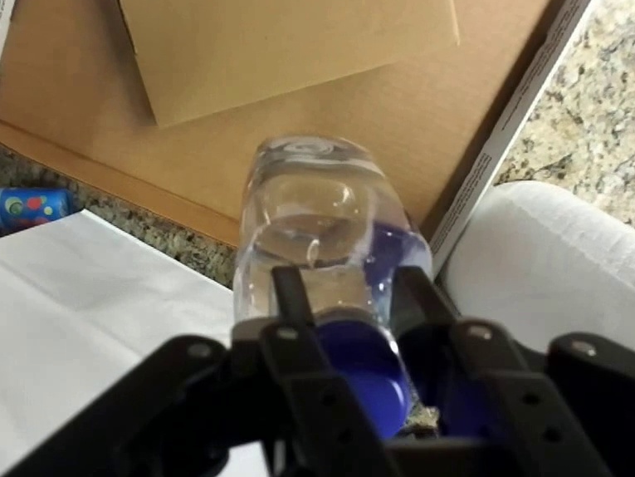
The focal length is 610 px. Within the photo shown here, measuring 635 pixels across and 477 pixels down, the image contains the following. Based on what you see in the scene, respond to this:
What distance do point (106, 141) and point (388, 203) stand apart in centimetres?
35.6

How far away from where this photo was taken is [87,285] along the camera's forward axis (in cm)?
38.8

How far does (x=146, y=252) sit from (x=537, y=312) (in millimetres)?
286

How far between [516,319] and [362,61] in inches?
8.00

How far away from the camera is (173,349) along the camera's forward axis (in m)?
0.12

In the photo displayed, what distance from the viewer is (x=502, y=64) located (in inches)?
19.57

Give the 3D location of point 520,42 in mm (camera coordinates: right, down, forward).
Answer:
(153, -150, 493)

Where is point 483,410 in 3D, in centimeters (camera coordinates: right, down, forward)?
(2.8, 2.9, 10.6)

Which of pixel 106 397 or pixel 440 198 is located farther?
pixel 440 198

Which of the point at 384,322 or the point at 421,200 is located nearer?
the point at 384,322

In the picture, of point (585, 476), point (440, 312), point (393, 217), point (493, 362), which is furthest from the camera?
point (393, 217)

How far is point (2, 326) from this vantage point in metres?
0.30

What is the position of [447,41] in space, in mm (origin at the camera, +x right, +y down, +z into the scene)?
(86, -133, 428)

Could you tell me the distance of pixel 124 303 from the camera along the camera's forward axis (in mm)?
391

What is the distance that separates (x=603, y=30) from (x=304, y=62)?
0.767ft

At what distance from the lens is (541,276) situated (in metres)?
0.39

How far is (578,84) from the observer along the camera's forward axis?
509 millimetres

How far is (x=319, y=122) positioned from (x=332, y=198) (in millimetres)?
305

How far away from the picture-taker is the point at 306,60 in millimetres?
443

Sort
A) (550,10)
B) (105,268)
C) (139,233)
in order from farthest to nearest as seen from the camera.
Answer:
(139,233)
(550,10)
(105,268)

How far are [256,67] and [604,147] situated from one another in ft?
0.95

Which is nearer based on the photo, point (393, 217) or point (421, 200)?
point (393, 217)

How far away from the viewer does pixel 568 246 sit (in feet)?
1.25
